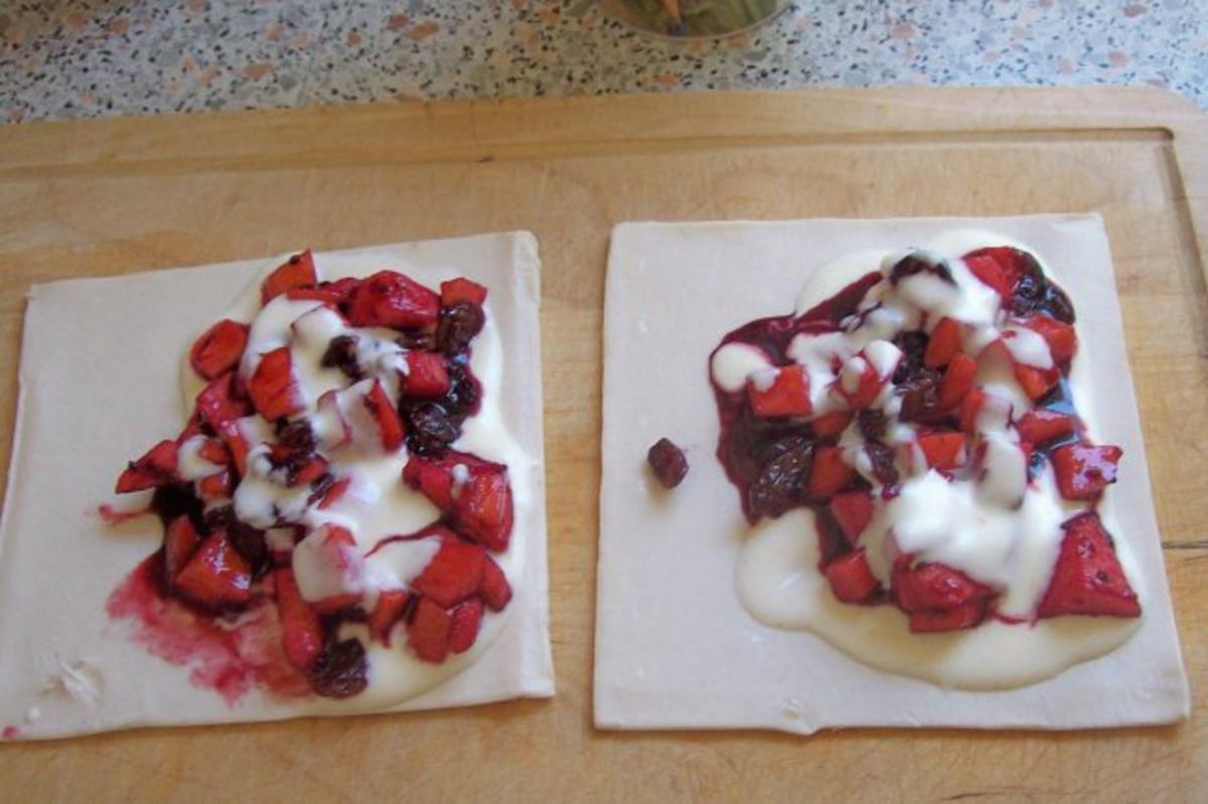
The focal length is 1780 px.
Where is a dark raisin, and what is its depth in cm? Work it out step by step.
Location: (781, 482)
Endpoints: (754, 515), (810, 443)
Apparent span = sqrt((810 - 754)^2 + (515 - 443)^2) = 91 px
Actual span: about 2.0 cm
Distance from the camera = focal length * actual span / apparent span = 1780 * 2.0 / 91 = 39.1 cm
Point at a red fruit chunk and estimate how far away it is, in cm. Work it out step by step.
Location: (296, 622)
Endpoints: (282, 568), (308, 669)
Apparent span = sqrt((308 - 282)^2 + (669 - 568)^2) = 104 px
Actual span: about 2.2 cm
Distance from the camera = focal length * actual span / apparent span = 1780 * 2.2 / 104 = 37.7 cm
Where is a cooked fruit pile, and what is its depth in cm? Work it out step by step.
Location: (320, 465)
Endpoints: (309, 255), (331, 693)
Apparent span = sqrt((331 - 309)^2 + (693 - 255)^2) = 439 px
Actual span: about 9.5 cm
Distance from the camera = focal length * actual span / apparent span = 1780 * 9.5 / 439 = 38.5 cm
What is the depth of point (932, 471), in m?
0.372
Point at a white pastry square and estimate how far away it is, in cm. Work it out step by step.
Location: (706, 529)
Endpoints: (604, 388), (1184, 683)
Apparent span = sqrt((1184 - 604)^2 + (683 - 388)^2) = 651 px
Actual span: about 14.1 cm
Distance from the camera = focal length * actual span / apparent span = 1780 * 14.1 / 651 = 38.6 cm
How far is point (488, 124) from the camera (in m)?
0.436
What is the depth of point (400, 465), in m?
0.390
